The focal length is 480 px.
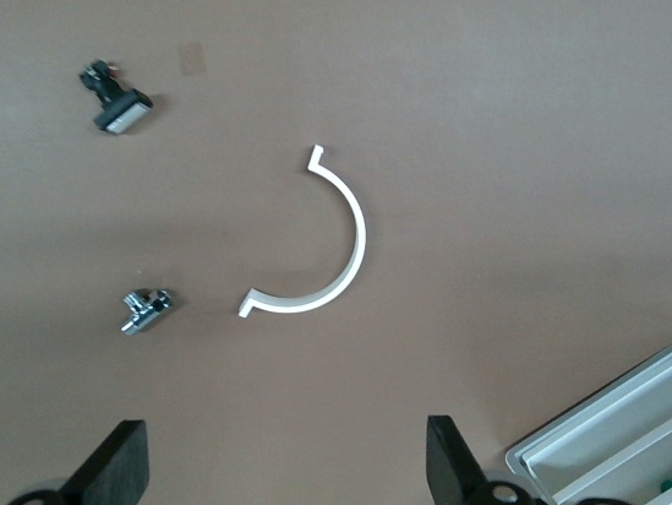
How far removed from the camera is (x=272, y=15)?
1.481 feet

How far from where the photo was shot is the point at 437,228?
1.684 ft

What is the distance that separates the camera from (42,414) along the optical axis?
52.4cm

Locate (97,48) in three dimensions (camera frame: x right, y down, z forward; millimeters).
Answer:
(-230, -196, 444)

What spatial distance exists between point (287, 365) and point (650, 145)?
18.10 inches

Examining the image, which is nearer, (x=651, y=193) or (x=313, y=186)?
(x=313, y=186)

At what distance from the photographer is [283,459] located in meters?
0.562

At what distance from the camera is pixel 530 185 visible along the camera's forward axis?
511 millimetres

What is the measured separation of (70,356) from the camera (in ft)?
1.675

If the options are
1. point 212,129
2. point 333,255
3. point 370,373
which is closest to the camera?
point 212,129

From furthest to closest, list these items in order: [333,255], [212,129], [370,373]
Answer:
[370,373], [333,255], [212,129]

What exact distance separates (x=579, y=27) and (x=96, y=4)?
1.551 ft

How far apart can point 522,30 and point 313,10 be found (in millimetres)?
208

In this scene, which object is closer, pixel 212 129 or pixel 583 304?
pixel 212 129

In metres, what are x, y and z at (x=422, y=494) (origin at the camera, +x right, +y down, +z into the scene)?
(0.107, 0.299, 0.589)

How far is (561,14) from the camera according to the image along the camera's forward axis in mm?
474

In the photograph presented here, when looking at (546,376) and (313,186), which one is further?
(546,376)

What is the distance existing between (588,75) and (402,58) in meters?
0.194

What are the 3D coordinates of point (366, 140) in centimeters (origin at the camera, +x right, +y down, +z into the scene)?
(3.1, -11.4, 48.6)

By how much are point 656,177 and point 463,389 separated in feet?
1.032

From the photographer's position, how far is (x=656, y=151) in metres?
0.514

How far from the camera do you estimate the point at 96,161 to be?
0.467m

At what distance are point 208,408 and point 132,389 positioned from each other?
0.088 meters
